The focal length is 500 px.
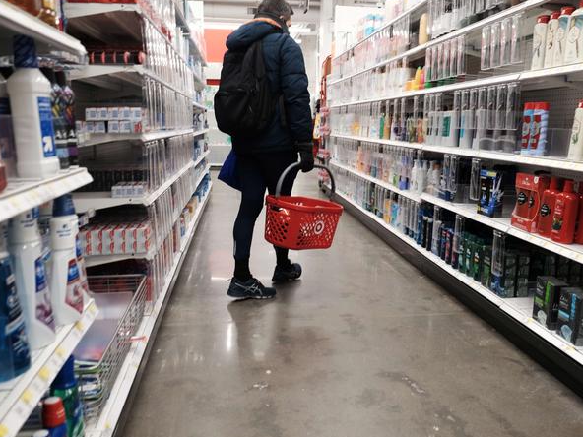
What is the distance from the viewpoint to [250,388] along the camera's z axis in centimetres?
231

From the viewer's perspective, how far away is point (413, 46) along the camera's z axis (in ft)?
16.1

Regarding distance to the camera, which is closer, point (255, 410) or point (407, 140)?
point (255, 410)

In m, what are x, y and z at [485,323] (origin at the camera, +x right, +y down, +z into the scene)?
(1.21, 0.65, 3.11)

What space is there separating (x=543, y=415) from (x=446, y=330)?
35.5 inches

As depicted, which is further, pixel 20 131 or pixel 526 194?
pixel 526 194

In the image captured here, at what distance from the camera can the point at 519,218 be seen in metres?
2.88

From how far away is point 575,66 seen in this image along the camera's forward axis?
232 cm

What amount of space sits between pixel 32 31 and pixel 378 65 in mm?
4905

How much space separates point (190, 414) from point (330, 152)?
23.2ft

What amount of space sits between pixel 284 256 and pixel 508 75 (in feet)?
6.35

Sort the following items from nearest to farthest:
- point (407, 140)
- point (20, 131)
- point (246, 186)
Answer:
point (20, 131) → point (246, 186) → point (407, 140)

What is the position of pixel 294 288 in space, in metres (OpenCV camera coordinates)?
(0.03, 0.53, 3.72)

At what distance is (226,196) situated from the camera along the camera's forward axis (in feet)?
27.2

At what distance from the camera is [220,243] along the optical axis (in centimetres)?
508

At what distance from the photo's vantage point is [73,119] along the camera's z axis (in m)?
1.45

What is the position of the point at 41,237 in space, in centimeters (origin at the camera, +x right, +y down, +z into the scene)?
(-65, 5, 128)

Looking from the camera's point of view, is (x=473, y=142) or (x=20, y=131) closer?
(x=20, y=131)

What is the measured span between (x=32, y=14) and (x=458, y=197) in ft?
10.3

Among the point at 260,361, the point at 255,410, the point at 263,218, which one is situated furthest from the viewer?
the point at 263,218

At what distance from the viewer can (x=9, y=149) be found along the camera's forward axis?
114 cm

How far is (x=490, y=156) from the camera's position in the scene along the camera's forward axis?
3088 mm

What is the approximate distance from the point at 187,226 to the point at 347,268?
1.63 m
